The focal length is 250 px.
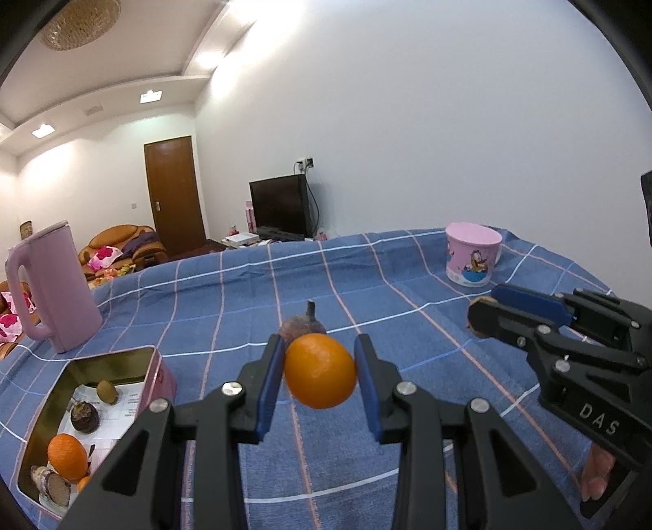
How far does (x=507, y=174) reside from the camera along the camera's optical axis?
2.302 ft

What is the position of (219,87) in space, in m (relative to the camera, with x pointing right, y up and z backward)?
(-1.310, 2.506, -2.356)

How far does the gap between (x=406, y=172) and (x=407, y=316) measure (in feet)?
3.374

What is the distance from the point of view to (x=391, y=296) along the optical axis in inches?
13.92

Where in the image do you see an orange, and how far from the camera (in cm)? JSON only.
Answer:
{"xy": [320, 376], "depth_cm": 10.3}

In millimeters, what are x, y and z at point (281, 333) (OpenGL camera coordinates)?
(-37, -54, -244)

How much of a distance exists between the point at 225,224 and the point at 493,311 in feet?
11.887

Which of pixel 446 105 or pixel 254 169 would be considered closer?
pixel 446 105

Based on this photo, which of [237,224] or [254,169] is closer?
[254,169]

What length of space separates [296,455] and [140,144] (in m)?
4.675

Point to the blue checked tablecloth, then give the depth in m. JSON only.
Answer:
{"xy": [407, 301], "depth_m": 0.334}

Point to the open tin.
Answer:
(53, 403)

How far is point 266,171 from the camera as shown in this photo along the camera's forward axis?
2.099m

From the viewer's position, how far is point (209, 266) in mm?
410

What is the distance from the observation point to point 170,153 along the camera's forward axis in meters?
3.325

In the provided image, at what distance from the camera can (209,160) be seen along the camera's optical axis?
126.11 inches

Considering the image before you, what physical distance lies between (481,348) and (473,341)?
0.040ft

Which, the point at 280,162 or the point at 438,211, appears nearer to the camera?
the point at 438,211

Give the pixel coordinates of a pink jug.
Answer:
(49,289)

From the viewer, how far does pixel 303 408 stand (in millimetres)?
192

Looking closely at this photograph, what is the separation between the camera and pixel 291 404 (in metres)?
0.196
